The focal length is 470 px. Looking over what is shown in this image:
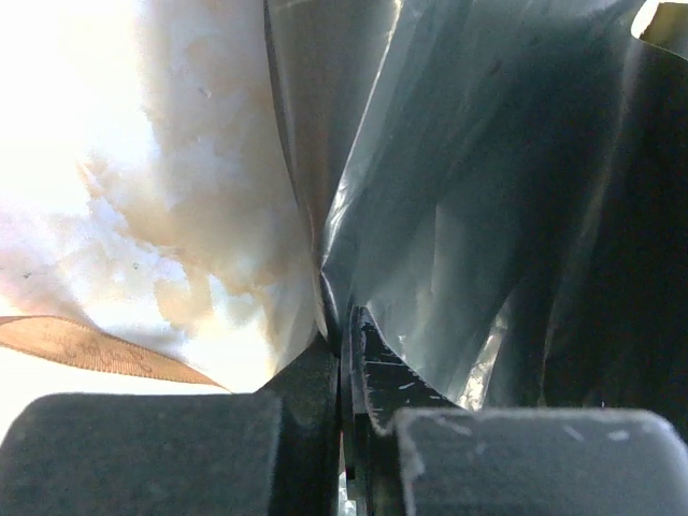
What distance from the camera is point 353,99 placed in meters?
0.130

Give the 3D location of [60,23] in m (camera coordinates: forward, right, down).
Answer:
(0.091, -0.056, -0.046)

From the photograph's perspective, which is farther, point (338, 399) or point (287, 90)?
point (287, 90)

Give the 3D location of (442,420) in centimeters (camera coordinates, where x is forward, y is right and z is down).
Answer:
(3.3, 0.7, 1.2)

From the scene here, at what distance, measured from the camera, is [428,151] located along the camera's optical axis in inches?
6.97

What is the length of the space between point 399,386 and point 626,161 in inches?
7.65

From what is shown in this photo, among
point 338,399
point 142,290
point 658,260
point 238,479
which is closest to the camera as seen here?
point 238,479

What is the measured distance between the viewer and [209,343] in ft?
0.472

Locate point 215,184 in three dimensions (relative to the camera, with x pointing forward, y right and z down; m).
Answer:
(0.129, -0.036, -0.020)

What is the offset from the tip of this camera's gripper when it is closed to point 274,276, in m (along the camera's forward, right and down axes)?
(0.009, -0.025, -0.013)

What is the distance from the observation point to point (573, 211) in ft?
0.749

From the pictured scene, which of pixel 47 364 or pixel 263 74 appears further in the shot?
pixel 263 74

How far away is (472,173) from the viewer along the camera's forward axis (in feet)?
0.661

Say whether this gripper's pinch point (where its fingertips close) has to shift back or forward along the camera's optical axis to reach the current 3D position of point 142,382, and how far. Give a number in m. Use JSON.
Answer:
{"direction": "back", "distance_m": 0.021}

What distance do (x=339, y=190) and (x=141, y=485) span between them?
0.110 meters

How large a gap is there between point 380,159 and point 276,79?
0.043m

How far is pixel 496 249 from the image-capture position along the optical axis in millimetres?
222

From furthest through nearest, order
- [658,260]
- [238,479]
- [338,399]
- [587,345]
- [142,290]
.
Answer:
1. [587,345]
2. [658,260]
3. [142,290]
4. [338,399]
5. [238,479]

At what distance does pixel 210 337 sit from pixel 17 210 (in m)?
0.065

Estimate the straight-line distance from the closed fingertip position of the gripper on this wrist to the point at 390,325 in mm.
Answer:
51

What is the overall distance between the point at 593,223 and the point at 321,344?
0.570 ft

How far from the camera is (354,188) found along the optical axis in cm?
14.2

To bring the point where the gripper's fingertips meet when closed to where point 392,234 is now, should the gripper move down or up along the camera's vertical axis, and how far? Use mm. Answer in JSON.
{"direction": "up", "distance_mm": 28}

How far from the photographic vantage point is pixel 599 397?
21.6cm

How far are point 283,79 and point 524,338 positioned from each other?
0.180 m

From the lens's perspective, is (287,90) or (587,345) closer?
(287,90)

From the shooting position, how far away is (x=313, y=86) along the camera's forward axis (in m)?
0.128
